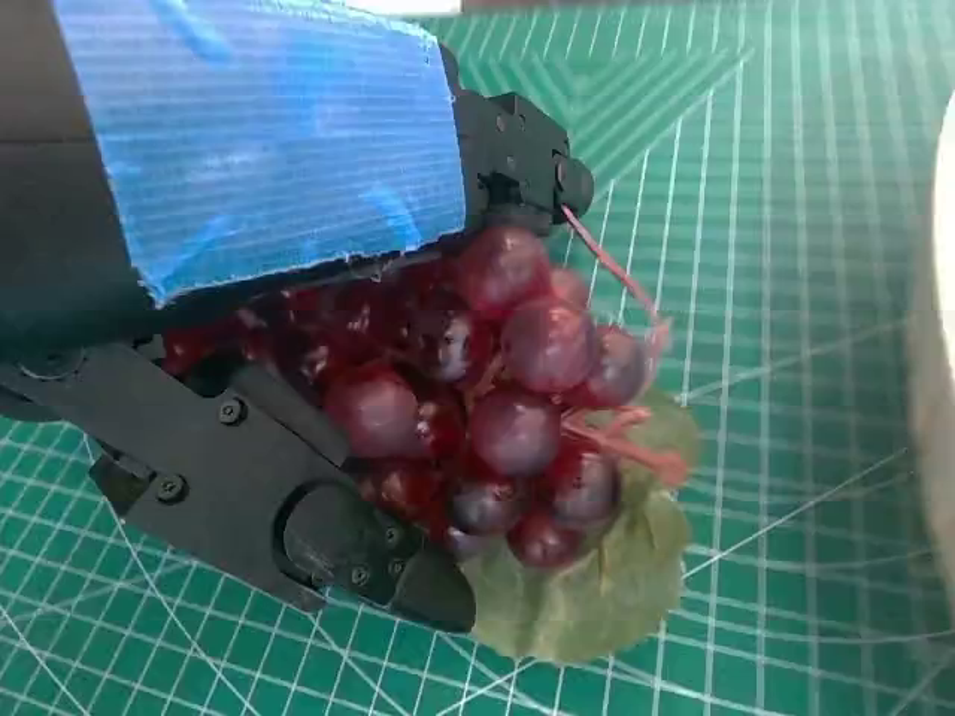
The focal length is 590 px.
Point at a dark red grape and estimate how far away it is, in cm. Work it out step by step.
Pixel: (508, 404)
Edge pixels: (470, 434), (558, 434)
Size in the image = 558 - 470 = 88 px
True size ≈ 1.6 cm
Distance = focal length · true size / size in the image = 590 · 1.6 / 88 = 10.7 cm
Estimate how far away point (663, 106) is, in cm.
21.8
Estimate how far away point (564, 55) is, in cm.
24.9
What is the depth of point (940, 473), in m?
0.100
